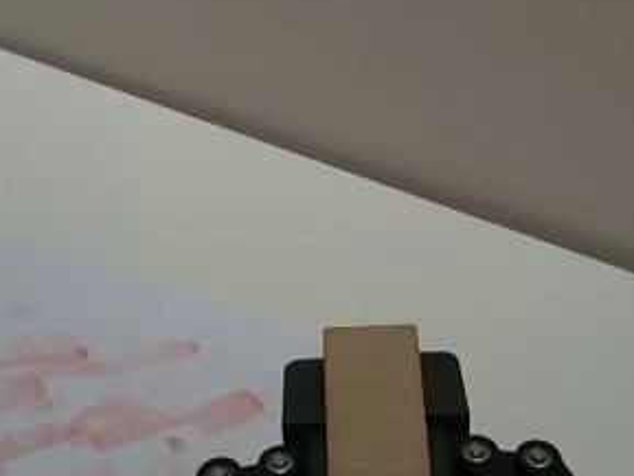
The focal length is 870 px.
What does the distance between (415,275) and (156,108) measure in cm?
15.2

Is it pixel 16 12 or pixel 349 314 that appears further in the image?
pixel 16 12

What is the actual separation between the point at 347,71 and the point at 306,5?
0.109 feet

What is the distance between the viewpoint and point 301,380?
0.157 meters

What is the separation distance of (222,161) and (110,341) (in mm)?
107

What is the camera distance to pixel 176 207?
0.362 meters

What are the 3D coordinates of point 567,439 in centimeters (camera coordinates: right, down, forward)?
(8.6, 6.9, 29.8)

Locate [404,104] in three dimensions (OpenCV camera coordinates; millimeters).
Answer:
(37, -57, 363)

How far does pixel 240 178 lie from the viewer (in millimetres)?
379

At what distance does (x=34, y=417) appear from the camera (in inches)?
11.33

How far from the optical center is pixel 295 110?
1.278 ft

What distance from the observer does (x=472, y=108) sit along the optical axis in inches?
13.80

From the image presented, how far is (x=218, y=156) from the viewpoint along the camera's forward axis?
38.8 cm

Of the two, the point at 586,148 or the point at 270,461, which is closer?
the point at 270,461

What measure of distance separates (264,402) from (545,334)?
111 mm

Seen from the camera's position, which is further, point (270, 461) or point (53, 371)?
point (53, 371)

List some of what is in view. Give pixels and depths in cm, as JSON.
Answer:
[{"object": "stamp", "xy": [374, 444], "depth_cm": 14.6}]

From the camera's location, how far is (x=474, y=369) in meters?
0.316
